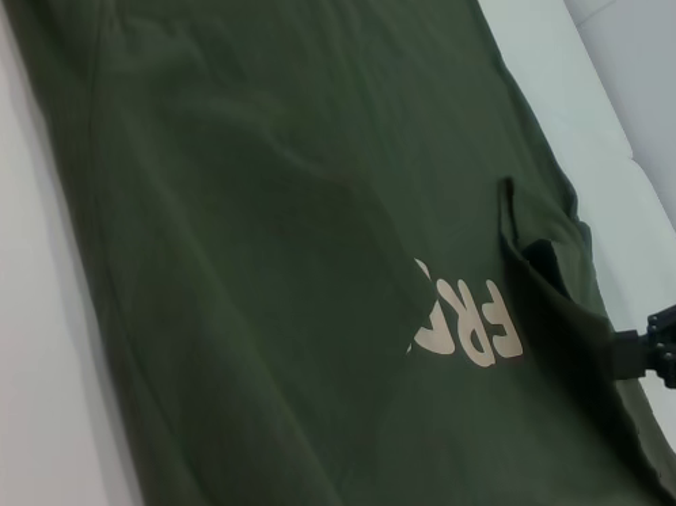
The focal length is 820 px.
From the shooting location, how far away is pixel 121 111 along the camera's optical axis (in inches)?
11.49

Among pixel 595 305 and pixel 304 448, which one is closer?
pixel 304 448

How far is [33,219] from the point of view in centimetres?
24.8

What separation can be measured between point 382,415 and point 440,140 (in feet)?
0.75

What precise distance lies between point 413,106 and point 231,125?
0.608ft

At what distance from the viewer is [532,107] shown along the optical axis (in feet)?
2.32

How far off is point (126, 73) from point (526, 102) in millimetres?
428

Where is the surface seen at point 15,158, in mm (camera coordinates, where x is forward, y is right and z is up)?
(254, -98, 29)

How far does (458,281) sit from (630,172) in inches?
20.03

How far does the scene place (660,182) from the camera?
92.6 cm

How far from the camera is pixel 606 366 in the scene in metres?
0.49

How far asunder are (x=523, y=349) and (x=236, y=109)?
0.716ft

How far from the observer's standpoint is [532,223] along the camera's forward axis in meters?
0.57

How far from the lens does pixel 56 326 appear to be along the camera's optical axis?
0.778 feet

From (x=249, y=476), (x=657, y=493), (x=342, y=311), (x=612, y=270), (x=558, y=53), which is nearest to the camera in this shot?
(x=249, y=476)

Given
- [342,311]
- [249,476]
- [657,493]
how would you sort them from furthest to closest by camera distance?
[657,493]
[342,311]
[249,476]

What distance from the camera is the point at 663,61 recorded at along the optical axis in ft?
3.07

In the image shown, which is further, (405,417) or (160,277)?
(405,417)

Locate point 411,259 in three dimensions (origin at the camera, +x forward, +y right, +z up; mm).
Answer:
(408, 37, -3)

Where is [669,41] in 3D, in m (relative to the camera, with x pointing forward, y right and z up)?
(0.934, 0.374, 0.239)

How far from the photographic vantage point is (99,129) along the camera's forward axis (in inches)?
10.78

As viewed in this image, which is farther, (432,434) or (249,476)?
(432,434)

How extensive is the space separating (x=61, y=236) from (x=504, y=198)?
1.162ft
